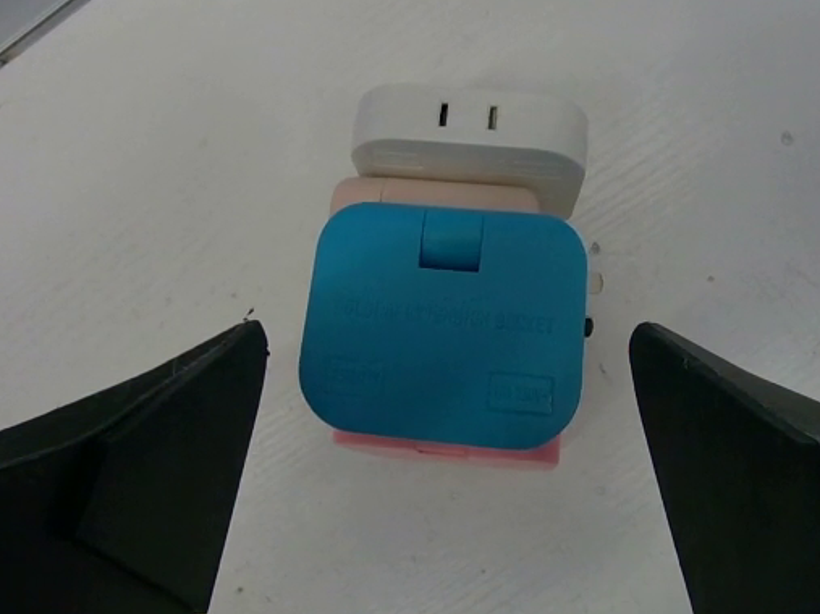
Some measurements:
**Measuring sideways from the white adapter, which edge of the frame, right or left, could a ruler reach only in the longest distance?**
left

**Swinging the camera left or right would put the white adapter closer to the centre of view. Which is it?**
right

